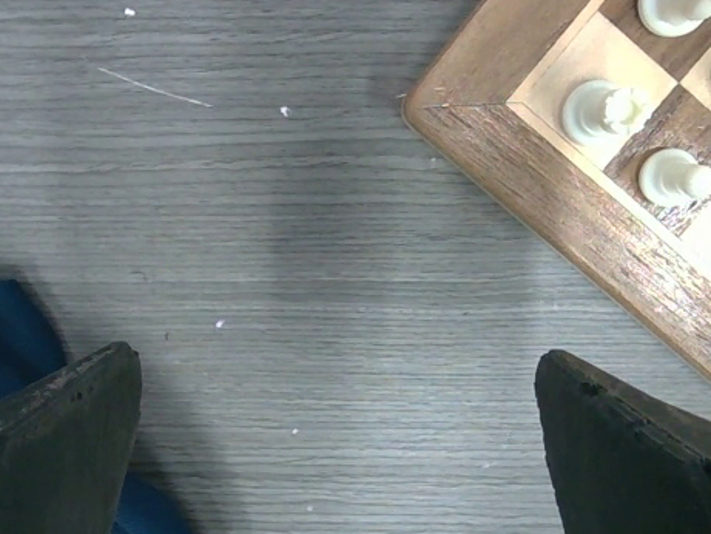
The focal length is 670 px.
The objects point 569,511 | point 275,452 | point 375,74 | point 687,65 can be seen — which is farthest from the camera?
point 275,452

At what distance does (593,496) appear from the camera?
0.11 metres

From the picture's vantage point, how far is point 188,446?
0.23m

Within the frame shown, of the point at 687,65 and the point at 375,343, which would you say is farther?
the point at 375,343

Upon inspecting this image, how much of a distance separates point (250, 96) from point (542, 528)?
0.18 metres

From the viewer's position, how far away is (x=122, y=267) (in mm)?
220

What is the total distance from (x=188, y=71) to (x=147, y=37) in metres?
0.02

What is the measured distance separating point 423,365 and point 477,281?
34mm

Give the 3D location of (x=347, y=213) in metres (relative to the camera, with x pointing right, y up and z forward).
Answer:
(-0.003, 0.017, 0.216)

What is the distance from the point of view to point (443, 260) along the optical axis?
21.8 centimetres

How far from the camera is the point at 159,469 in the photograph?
0.23 m

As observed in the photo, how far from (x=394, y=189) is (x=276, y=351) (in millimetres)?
67

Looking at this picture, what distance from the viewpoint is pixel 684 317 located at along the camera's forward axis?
19.4 centimetres

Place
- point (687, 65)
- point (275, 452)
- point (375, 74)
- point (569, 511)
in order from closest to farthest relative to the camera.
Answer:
point (569, 511) < point (687, 65) < point (375, 74) < point (275, 452)

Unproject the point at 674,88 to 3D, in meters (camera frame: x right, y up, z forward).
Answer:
(0.087, 0.048, 0.182)

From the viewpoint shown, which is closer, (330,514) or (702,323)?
(702,323)

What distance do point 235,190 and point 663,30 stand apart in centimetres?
13.1

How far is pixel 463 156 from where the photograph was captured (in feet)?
0.62

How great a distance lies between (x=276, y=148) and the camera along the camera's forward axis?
0.695 ft

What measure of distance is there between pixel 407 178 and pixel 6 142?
0.13 m

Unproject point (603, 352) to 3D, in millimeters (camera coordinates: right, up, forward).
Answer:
(83, -29, 224)

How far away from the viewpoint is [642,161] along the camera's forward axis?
185 mm

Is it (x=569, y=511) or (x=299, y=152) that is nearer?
(x=569, y=511)
